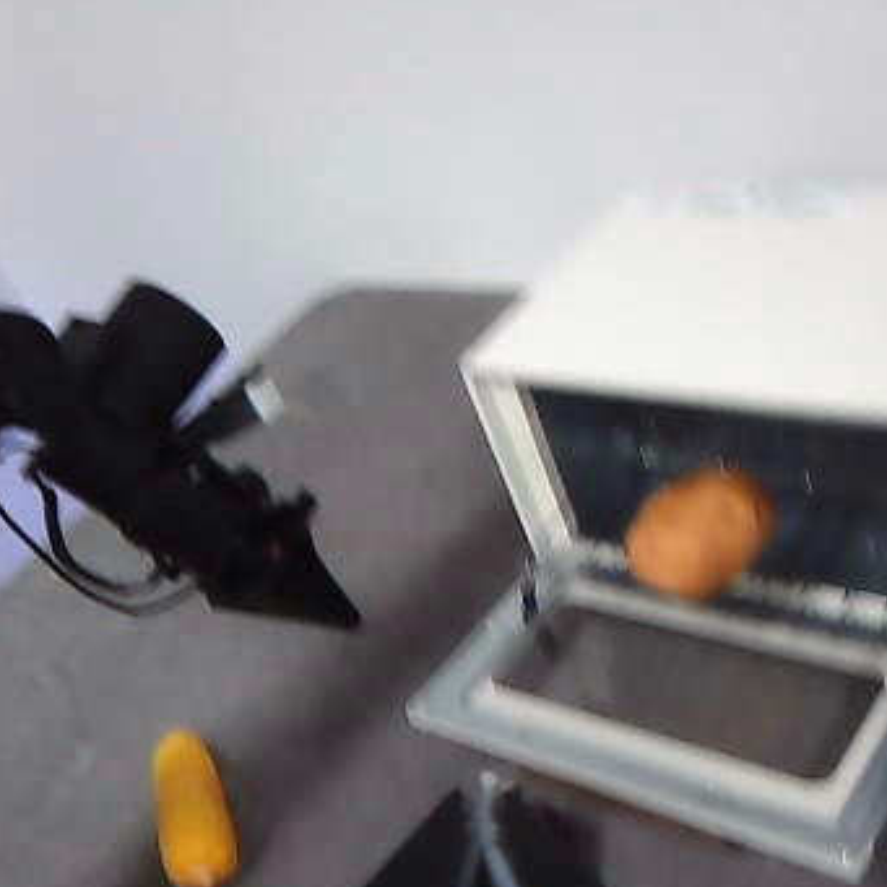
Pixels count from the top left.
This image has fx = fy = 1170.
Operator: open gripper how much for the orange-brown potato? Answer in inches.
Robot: ~3.3 in
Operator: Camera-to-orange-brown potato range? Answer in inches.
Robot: ~24.8 in
